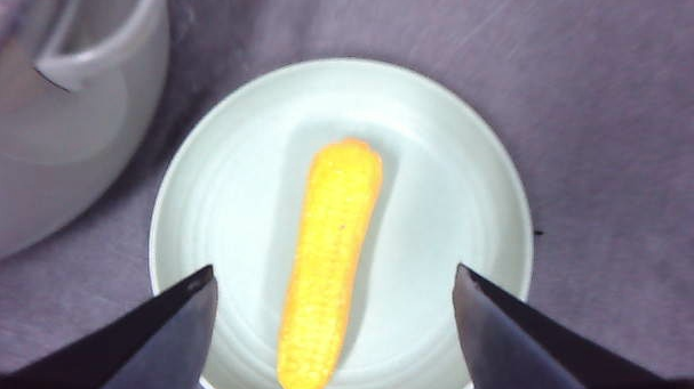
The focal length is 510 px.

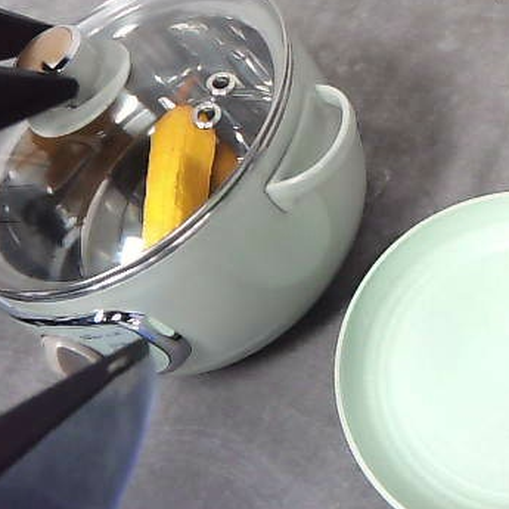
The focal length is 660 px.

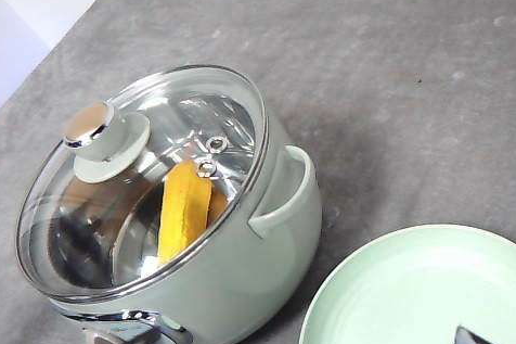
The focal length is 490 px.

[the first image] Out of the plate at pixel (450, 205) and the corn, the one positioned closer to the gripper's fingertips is the corn.
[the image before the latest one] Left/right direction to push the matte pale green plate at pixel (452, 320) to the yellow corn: left.
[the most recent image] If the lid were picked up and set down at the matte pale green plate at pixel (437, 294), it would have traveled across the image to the right.
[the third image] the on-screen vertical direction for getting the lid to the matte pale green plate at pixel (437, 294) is down
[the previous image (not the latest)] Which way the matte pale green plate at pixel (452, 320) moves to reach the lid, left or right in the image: left.
